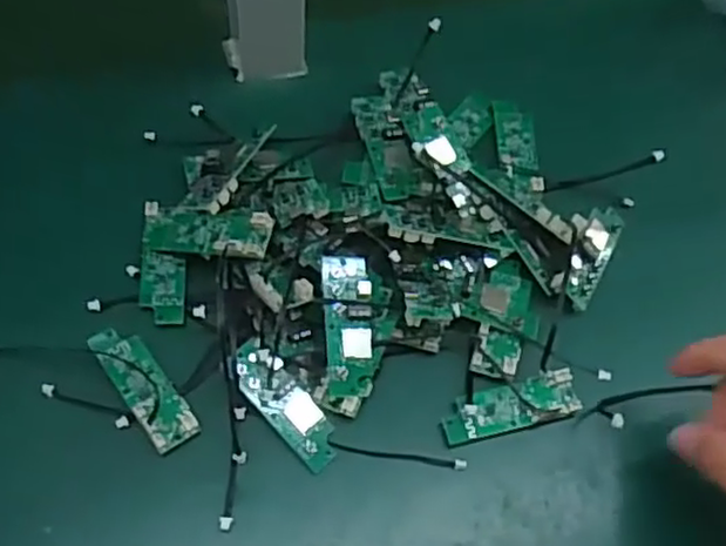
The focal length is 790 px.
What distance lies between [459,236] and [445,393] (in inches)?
3.23

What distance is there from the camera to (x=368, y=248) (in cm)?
41.2

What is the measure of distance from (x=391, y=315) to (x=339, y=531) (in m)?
0.111

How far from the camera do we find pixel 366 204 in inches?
17.03

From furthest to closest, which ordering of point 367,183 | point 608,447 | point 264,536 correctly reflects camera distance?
point 367,183, point 608,447, point 264,536

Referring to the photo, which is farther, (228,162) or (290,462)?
(228,162)

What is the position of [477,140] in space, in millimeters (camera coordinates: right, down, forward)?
(68, -78, 472)

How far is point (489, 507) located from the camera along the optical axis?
0.370 meters

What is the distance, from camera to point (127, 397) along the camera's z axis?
37.5cm

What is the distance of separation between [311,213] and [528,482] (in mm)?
173

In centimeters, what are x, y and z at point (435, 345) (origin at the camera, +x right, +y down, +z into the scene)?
(3.7, 3.8, 40.3)

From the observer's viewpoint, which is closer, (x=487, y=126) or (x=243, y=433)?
(x=243, y=433)

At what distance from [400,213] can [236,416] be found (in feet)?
0.436

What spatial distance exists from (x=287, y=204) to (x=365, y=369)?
96 millimetres

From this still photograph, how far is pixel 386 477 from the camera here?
0.371 m

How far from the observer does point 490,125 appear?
1.572 feet

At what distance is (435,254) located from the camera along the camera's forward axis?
0.428 metres

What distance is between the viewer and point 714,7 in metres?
0.529

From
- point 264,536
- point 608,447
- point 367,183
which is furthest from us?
point 367,183

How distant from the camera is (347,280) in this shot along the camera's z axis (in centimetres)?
39.2

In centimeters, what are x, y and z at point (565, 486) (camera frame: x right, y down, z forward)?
(9.9, 10.4, 37.8)

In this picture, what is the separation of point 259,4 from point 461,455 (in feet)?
0.897

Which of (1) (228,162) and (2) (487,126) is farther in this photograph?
(2) (487,126)
